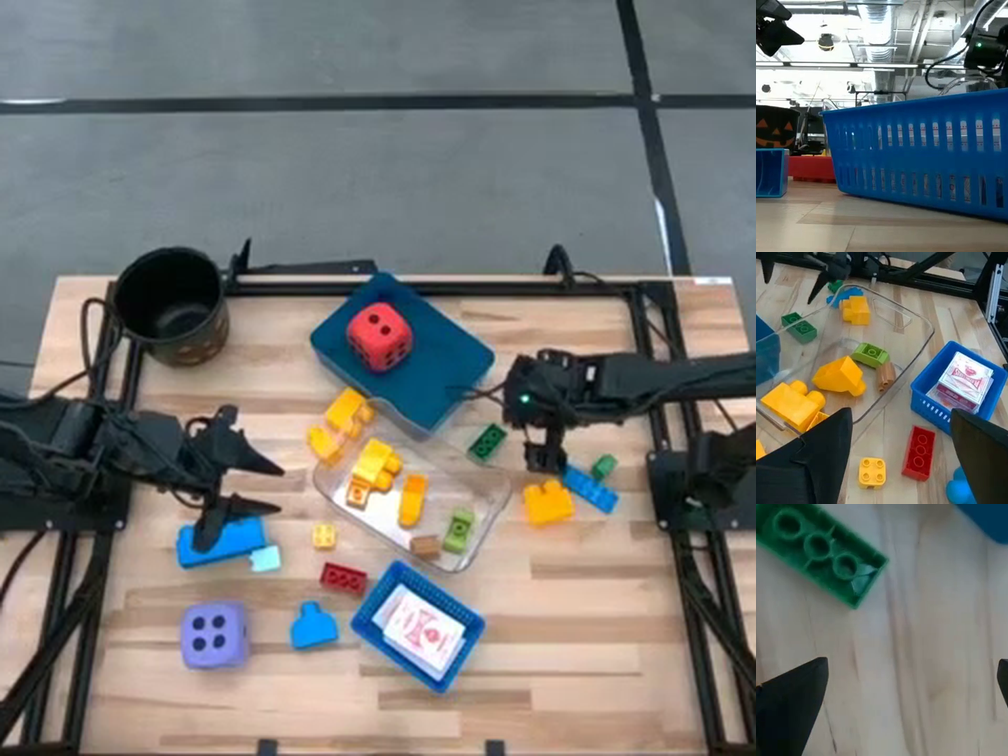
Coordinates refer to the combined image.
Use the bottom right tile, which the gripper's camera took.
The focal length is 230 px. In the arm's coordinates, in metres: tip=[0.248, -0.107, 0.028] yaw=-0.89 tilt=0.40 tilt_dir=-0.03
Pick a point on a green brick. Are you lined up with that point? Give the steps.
Green brick: at (812, 548)
Spot straight below the gripper: (891, 653)
Gap right in the image ≈ -0.047 m
Gap up in the image ≈ 0.057 m
Image right, in the arm's axes = (cos(yaw), sin(yaw)) = (cos(-0.89), sin(-0.89)) = (0.629, -0.777)
Image up, in the arm's axes = (-sin(yaw), cos(yaw)) = (0.777, 0.629)
Move = gap right × image right + gap up × image up = -0.047 × (0.629, -0.777) + 0.057 × (0.777, 0.629) = (0.015, 0.072) m
Goal = tip + move = (0.248, -0.107) + (0.015, 0.072) = (0.263, -0.035) m
Length of the move = √(0.015² + 0.072²) = 0.074 m
Lined up (within 0.02 m)? 0.074 ≥ 0.02, so no
